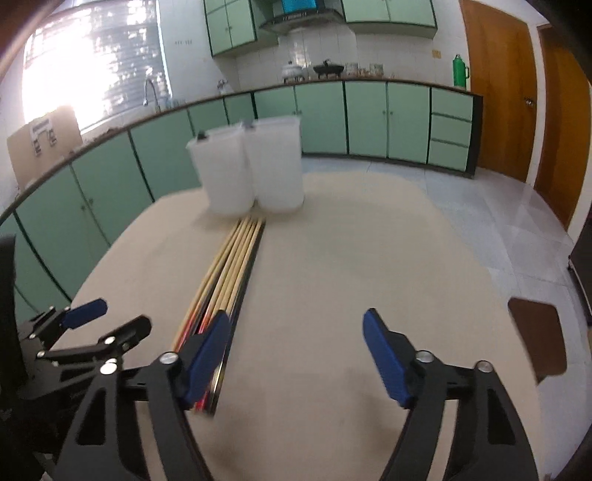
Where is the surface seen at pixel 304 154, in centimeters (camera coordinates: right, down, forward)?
(8.7, -98.6, 215.5)

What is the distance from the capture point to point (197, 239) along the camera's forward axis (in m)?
0.296

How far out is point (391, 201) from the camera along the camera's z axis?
31.1 centimetres

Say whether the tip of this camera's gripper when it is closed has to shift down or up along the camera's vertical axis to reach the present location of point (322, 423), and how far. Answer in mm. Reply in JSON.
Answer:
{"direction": "down", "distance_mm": 73}

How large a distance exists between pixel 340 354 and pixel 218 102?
205.1 cm

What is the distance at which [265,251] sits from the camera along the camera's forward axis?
0.257 m

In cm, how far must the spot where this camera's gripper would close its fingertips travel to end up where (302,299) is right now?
6.9

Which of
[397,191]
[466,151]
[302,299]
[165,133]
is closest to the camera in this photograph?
[302,299]

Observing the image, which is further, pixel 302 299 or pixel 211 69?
pixel 211 69

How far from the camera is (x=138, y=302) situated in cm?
21.5

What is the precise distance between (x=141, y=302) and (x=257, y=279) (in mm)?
143

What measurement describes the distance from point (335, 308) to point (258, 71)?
9.977ft

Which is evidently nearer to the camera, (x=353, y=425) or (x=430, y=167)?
(x=353, y=425)

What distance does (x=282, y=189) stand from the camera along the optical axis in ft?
0.979

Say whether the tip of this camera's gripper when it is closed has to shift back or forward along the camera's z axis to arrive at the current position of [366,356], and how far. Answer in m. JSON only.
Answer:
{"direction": "forward", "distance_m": 0.019}

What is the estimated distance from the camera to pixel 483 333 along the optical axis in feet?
0.442

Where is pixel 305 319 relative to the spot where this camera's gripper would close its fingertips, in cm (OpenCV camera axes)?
(0.6, 1.8, 5.2)

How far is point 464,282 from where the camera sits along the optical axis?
0.180m

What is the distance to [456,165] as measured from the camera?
151.1cm

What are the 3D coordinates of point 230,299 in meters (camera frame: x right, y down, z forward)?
(-0.062, 0.045, 0.204)

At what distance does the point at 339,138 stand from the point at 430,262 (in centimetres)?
199.5

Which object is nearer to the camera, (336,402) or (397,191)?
(336,402)

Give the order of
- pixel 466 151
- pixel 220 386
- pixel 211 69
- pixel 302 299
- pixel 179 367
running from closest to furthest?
pixel 179 367 → pixel 220 386 → pixel 302 299 → pixel 466 151 → pixel 211 69

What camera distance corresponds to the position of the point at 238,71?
2194 millimetres

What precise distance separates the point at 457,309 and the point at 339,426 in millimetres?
138

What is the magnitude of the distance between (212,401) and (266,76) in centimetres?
304.2

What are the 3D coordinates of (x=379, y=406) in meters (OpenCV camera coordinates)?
(0.055, 0.102, 0.117)
